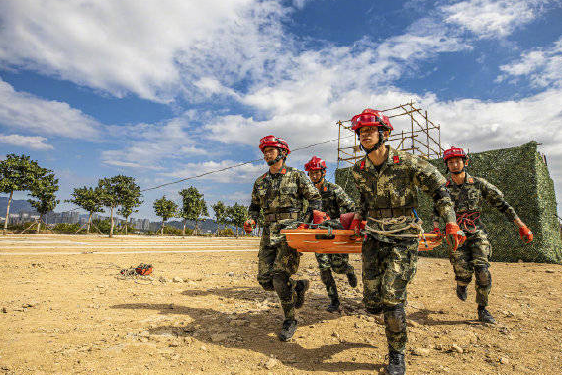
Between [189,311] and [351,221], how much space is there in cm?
313

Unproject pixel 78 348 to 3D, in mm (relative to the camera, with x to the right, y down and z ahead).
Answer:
(-2236, 1794, 3320)

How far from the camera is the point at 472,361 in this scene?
3.10 metres

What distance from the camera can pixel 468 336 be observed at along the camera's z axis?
377cm

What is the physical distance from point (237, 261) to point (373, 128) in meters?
9.38

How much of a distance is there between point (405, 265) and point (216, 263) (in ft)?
28.8

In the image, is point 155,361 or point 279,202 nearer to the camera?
point 155,361

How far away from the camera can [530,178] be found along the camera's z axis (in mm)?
10592

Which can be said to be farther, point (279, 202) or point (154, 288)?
point (154, 288)

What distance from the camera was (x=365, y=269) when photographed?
330cm

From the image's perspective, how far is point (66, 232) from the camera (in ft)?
115

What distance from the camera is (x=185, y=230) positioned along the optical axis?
147ft

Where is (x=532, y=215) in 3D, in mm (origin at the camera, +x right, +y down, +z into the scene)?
(9347, 1040, 10452)

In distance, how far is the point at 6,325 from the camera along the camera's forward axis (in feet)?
13.1

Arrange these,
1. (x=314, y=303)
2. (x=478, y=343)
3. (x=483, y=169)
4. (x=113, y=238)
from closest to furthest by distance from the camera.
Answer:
1. (x=478, y=343)
2. (x=314, y=303)
3. (x=483, y=169)
4. (x=113, y=238)

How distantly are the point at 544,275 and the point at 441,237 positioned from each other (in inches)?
284

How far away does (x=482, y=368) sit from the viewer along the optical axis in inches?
116

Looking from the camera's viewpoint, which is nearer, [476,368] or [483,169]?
[476,368]

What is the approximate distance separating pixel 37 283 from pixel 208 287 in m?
3.46

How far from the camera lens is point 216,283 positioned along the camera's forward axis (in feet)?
23.7

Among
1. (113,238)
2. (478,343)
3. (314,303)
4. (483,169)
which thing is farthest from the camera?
(113,238)

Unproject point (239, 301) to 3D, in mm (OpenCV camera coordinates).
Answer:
(-786, 2222, 5705)

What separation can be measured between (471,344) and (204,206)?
41021 mm
